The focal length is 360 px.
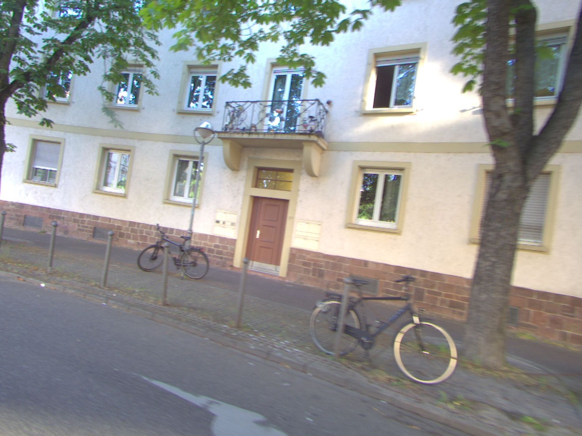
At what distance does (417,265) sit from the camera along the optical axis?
8.93 meters

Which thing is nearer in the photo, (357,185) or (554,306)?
(554,306)

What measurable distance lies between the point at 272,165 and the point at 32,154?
31.5ft

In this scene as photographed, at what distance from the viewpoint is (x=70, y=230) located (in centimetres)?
1280

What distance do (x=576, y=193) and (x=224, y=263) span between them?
882 cm

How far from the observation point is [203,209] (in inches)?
458

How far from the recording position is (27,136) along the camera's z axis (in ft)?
43.6

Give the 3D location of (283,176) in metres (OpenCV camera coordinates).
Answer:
(-0.28, -1.47, 13.41)

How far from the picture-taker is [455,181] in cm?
877

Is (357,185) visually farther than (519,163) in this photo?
Yes

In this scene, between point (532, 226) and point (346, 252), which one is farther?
point (346, 252)

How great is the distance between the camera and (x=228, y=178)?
1147 cm

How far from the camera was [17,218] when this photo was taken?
42.9 feet

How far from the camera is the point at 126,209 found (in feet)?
40.9

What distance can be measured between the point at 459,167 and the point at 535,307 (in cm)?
331

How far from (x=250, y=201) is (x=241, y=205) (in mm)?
325

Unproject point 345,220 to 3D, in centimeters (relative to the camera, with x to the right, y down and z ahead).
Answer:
(148, 7, 990)

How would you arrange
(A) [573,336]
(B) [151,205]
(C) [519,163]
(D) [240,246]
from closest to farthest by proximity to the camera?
(C) [519,163] < (A) [573,336] < (D) [240,246] < (B) [151,205]

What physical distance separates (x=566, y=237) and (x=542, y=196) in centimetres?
93

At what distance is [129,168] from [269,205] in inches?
214

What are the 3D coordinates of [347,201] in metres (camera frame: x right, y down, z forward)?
(1.55, -0.42, 9.94)

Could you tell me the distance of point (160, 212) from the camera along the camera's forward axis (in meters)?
12.1

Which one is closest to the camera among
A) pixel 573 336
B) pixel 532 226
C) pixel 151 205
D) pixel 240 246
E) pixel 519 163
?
pixel 519 163
